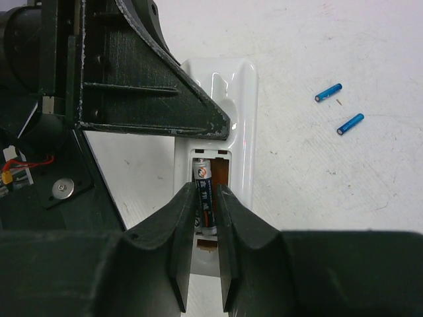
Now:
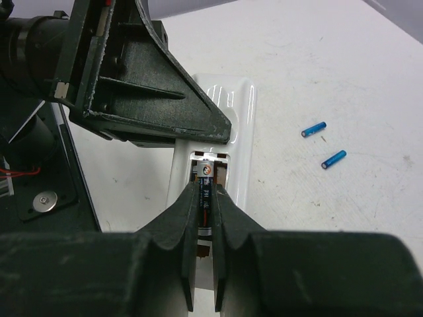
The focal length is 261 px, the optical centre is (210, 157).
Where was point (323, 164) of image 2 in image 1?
[339, 129]
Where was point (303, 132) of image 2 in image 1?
[316, 97]
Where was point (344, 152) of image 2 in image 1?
[362, 116]
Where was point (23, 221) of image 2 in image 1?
[46, 208]
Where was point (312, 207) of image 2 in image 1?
[328, 176]
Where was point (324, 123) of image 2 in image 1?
[339, 85]
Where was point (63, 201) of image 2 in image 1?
[80, 187]
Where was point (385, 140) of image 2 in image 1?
[408, 98]
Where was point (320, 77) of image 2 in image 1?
[335, 31]
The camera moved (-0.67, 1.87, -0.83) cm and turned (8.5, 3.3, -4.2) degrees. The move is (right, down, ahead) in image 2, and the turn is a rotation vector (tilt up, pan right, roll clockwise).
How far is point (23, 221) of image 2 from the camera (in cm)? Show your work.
In image 1: (46, 208)
Lens distortion: small
With the camera's turn undone = (46, 208) rotated by (-8.5, -3.3, 4.2) degrees = (12, 239)
Disparity in y = 239 - 221 = 18 px
Pixels from centre = 239 - 157 = 82 px
Depth = (focal length * move down - pixels from centre * move ahead) / disparity = (261 * 1.87 - 82 * (-0.83)) / 18 = (488.07 - (-68.06)) / 18 = 556.13 / 18 = 30.9 cm
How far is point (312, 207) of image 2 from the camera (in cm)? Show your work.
In image 1: (328, 176)
Lens distortion: small
With the camera's turn undone = (328, 176) rotated by (-8.5, -3.3, 4.2) degrees = (310, 223)
Disparity in y = 223 - 207 = 16 px
Pixels from centre = 223 - 157 = 66 px
Depth = (focal length * move down - pixels from centre * move ahead) / disparity = (261 * 1.87 - 66 * (-0.83)) / 16 = (488.07 - (-54.78)) / 16 = 542.85 / 16 = 33.9 cm
